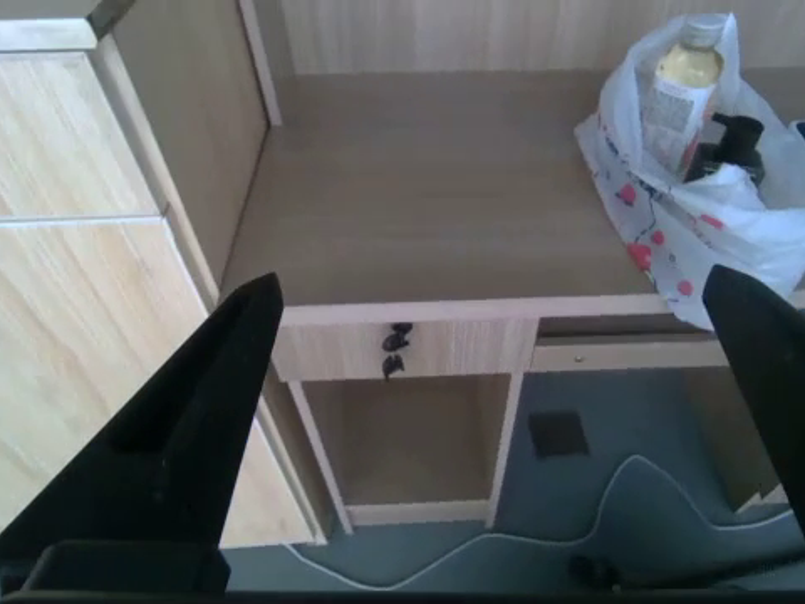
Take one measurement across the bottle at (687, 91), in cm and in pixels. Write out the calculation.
True size: about 6.6 cm
Edge pixels: (653, 78), (714, 102)
Size in the image = sqrt((714 - 653)^2 + (102 - 78)^2) = 66 px
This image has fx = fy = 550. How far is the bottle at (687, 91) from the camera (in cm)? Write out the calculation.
Depth = focal length * true size / size in the image = 550 * 6.6 / 66 = 55.0 cm
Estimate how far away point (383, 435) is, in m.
0.957
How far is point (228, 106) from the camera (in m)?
0.524
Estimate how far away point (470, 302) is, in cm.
49.4
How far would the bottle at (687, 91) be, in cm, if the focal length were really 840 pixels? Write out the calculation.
Depth = focal length * true size / size in the image = 840 * 6.6 / 66 = 84.0 cm
